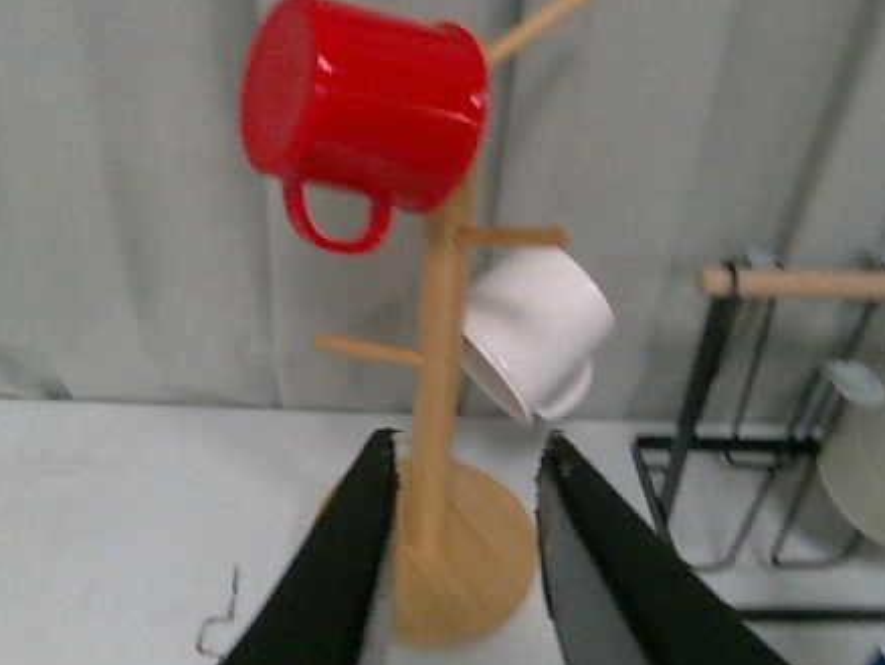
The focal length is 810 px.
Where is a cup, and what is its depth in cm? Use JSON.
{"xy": [364, 102], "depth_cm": 26.7}
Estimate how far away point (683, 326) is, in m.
0.493
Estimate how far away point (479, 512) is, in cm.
46.8
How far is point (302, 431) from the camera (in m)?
0.543
